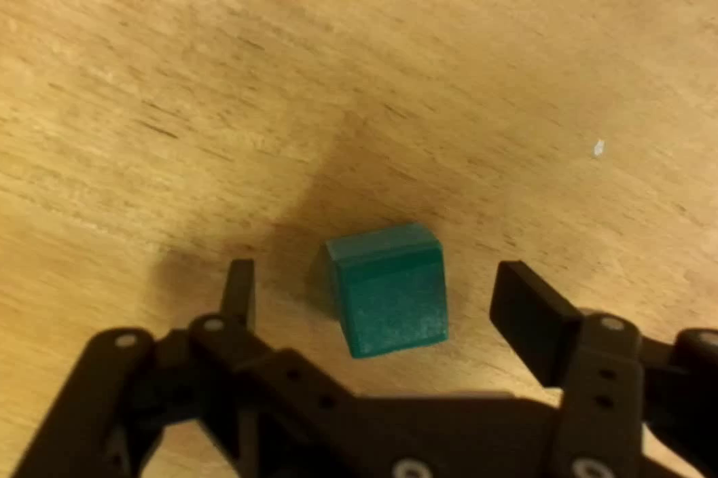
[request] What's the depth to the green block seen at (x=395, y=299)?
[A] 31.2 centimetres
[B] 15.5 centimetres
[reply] [B] 15.5 centimetres
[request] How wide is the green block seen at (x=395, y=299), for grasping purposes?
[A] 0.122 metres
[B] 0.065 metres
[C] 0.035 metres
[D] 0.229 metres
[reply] [C] 0.035 metres
